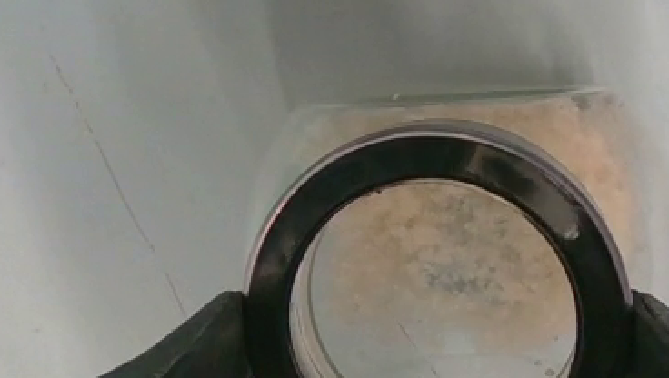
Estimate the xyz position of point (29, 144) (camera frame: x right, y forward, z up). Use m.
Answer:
(-0.095, 0.263, 0.014)

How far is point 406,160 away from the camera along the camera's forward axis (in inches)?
5.04

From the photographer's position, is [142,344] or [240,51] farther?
[142,344]

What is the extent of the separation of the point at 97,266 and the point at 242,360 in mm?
150

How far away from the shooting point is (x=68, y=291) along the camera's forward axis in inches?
10.58

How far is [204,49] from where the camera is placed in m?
0.246

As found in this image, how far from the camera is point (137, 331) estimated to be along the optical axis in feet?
0.872

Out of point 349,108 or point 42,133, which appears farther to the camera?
point 42,133

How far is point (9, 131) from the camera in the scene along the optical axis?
0.866ft

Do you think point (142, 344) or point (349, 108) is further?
point (142, 344)

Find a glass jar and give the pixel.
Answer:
(449, 258)

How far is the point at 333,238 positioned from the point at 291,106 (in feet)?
0.359

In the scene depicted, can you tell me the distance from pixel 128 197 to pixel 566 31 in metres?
0.145

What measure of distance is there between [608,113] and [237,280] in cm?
12.6

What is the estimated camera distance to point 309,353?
0.137 metres

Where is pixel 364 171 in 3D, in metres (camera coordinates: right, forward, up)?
(0.005, 0.129, 0.003)

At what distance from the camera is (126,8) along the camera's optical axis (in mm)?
249

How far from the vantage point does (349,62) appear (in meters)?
0.237
